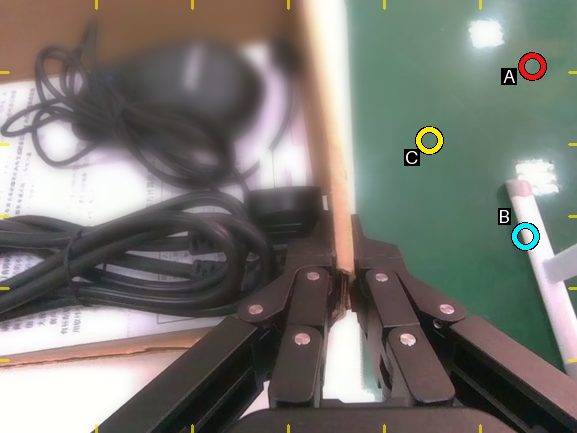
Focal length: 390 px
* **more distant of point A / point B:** point A
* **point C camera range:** 0.932 m
